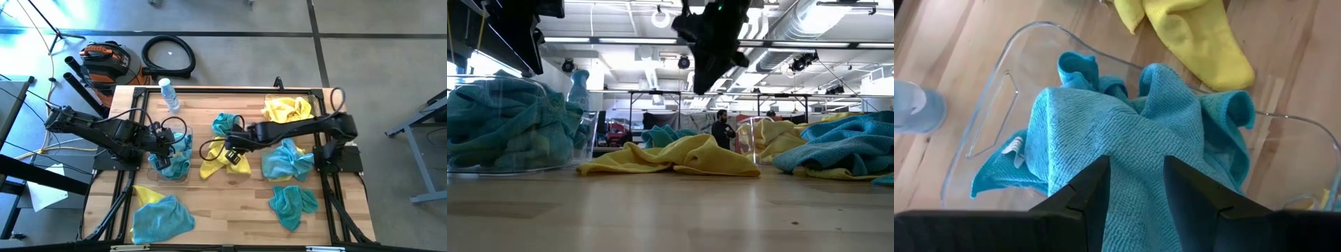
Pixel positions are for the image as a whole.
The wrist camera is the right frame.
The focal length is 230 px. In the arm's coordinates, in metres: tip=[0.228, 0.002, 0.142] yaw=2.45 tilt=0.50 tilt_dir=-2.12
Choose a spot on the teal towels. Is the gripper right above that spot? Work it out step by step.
Teal towels: at (1124, 126)
Going straight down, the gripper lands at: (1139, 166)
Error right in the picture ≈ -0.010 m
Error up in the picture ≈ 0.024 m
Picture right, in the arm's axes = (cos(yaw), sin(yaw)) = (cos(2.45), sin(2.45)) = (-0.770, 0.638)
Picture up, in the arm's axes = (-sin(yaw), cos(yaw)) = (-0.638, -0.770)
Move = error right × picture right + error up × picture up = -0.010 × (-0.770, 0.638) + 0.024 × (-0.638, -0.770) = (-0.008, -0.025) m
Target = tip + move = (0.228, 0.002) + (-0.008, -0.025) = (0.220, -0.023) m
Distance to move = √((-0.008)² + (-0.025)²) = 0.026 m
Lined up (within 0.02 m)? 0.026 ≥ 0.02, so no
